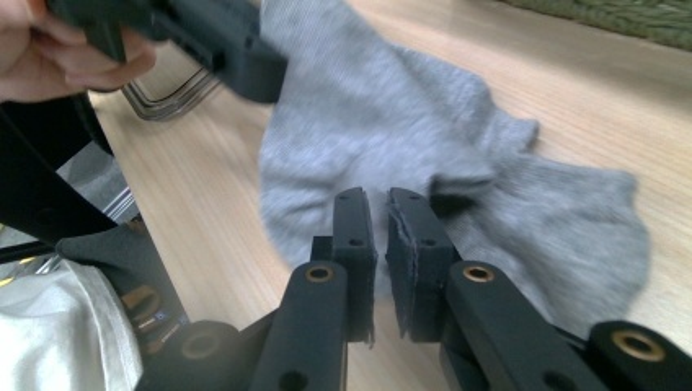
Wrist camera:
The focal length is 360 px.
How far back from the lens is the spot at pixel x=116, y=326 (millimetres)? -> The spot at pixel x=116, y=326 sits about 223 millimetres away.
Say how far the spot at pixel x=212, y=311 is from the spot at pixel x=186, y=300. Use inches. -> It comes to 0.6 inches.
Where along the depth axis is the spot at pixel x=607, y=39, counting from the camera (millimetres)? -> Approximately 137 millimetres.
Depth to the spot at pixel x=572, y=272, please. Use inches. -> 3.7 inches from the camera.
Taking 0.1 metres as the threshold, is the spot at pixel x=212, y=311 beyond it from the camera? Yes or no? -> yes
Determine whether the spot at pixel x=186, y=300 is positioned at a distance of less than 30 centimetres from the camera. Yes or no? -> yes
